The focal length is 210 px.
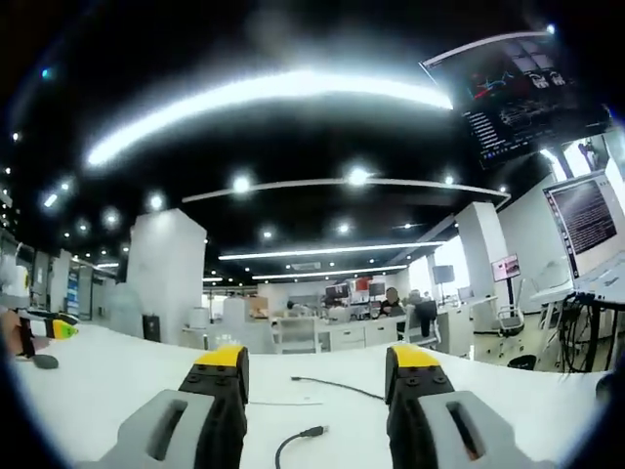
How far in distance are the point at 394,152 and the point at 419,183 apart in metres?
0.718

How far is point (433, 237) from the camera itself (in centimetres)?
528.5

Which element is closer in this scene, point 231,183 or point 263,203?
point 231,183

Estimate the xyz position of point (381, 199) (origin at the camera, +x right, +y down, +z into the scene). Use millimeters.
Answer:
(1218, -882, 3613)

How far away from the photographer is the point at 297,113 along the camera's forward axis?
6.241ft

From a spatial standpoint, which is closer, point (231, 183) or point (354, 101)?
point (354, 101)

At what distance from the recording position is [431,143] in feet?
7.244

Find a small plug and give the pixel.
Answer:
(311, 431)

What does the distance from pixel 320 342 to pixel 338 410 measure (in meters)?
2.118

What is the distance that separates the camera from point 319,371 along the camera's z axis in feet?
2.131

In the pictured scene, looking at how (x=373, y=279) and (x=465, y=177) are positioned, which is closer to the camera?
(x=465, y=177)

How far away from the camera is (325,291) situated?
5.373m

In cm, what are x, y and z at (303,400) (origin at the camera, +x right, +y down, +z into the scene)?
(-2.9, 37.1, 40.4)

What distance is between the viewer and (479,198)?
3.331 meters

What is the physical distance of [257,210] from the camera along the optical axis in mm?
3775

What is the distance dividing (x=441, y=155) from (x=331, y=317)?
3051 mm

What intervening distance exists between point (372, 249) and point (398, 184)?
2730 millimetres

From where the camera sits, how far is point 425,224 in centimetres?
465.9
